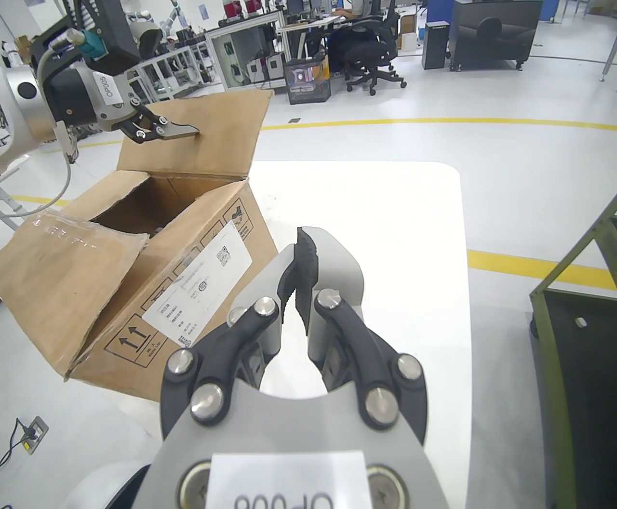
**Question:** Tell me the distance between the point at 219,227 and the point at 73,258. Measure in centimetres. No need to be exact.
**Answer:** About 13 centimetres, straight-line.

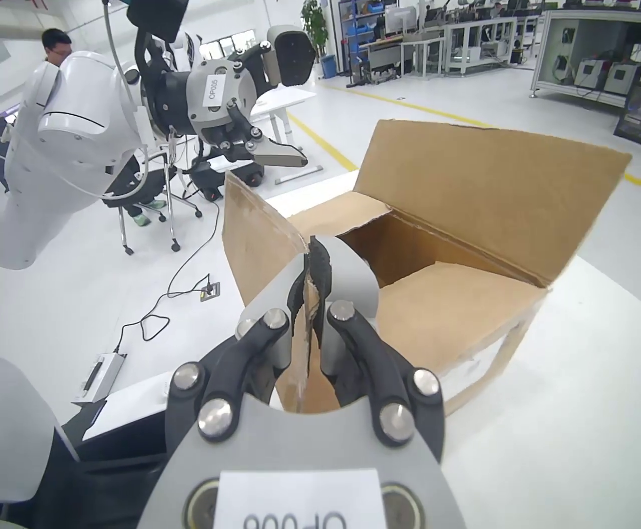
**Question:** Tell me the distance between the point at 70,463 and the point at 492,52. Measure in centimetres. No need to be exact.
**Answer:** About 630 centimetres, straight-line.

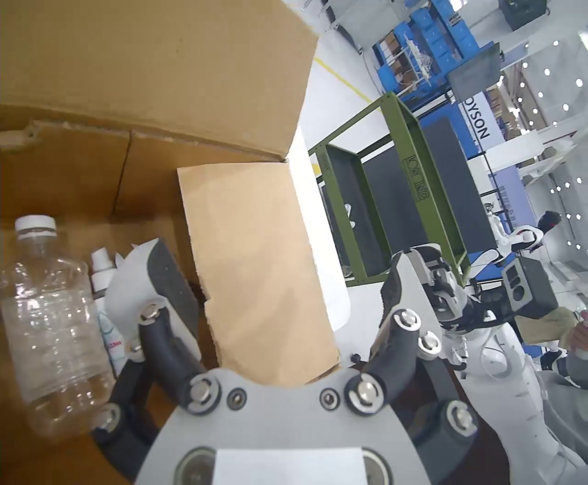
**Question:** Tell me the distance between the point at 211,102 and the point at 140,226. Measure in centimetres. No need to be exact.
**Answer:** About 19 centimetres, straight-line.

